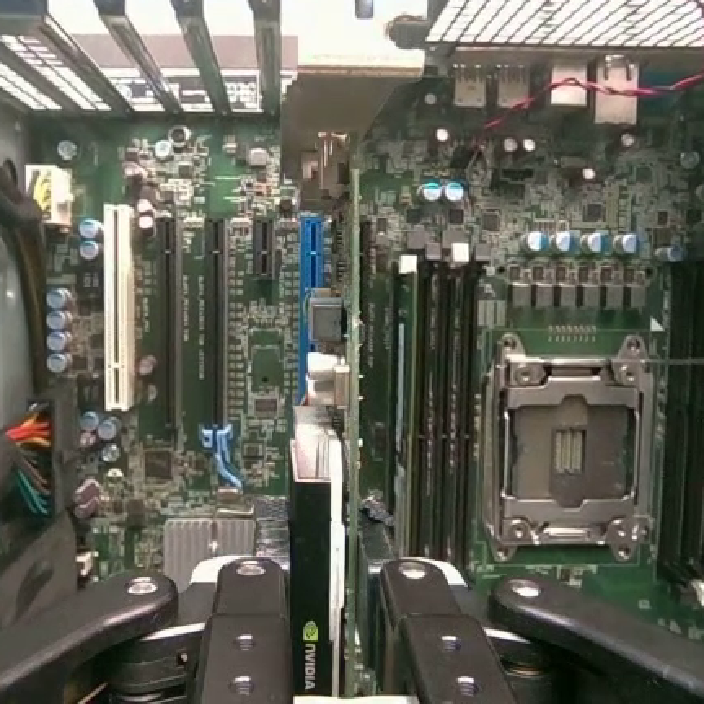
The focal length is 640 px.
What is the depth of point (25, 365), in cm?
27.5
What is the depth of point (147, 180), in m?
0.276
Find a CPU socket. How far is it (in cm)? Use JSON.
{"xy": [569, 455], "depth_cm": 28.5}
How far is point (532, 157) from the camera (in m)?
0.276
